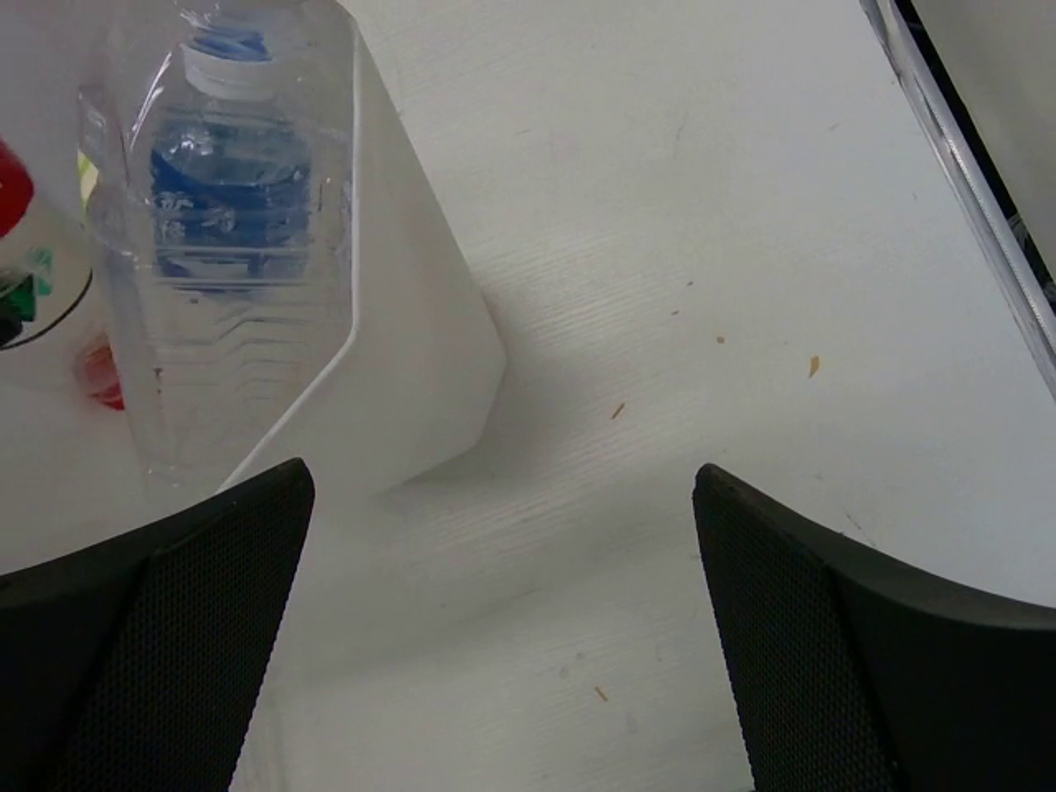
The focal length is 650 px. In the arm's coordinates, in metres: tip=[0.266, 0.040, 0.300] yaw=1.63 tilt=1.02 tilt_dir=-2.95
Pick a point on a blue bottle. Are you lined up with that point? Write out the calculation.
Blue bottle: at (223, 215)
Where the gripper would land if it went straight down: (605, 483)
Offset right in the picture ≈ -0.139 m
Offset up in the picture ≈ 0.107 m
Picture right, in the arm's axes = (cos(yaw), sin(yaw)) = (cos(1.63), sin(1.63)) = (-0.059, 0.998)
Picture up, in the arm's axes = (-sin(yaw), cos(yaw)) = (-0.998, -0.059)
Move = offset right × picture right + offset up × picture up = -0.139 × (-0.059, 0.998) + 0.107 × (-0.998, -0.059) = (-0.099, -0.145) m
Goal = tip + move = (0.266, 0.040) + (-0.099, -0.145) = (0.167, -0.105) m
Length of the move = √((-0.099)² + (-0.145)²) = 0.176 m
Lined up (within 0.02 m)? 0.176 ≥ 0.02, so no
